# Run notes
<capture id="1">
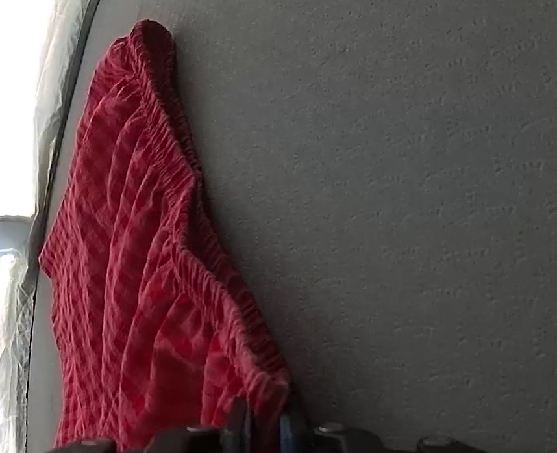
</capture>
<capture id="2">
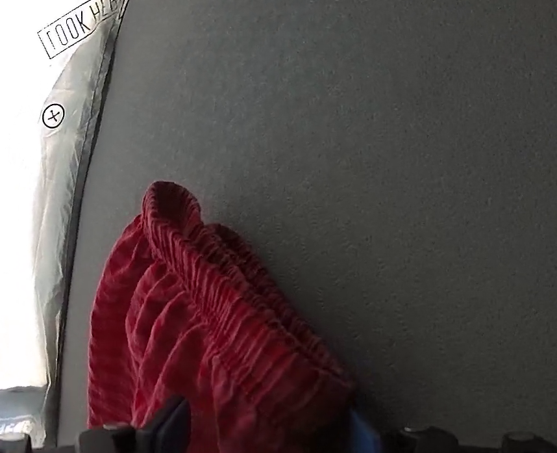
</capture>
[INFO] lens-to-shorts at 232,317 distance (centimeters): 15.4
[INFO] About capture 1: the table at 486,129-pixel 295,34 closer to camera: table at 486,129
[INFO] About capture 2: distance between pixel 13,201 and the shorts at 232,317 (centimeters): 47.1
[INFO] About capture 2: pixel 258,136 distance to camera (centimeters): 24.4
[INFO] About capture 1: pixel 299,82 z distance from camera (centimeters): 19.2
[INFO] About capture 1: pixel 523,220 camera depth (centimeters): 11.3
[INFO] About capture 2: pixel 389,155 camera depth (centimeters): 17.2
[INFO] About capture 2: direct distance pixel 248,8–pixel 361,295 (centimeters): 18.9
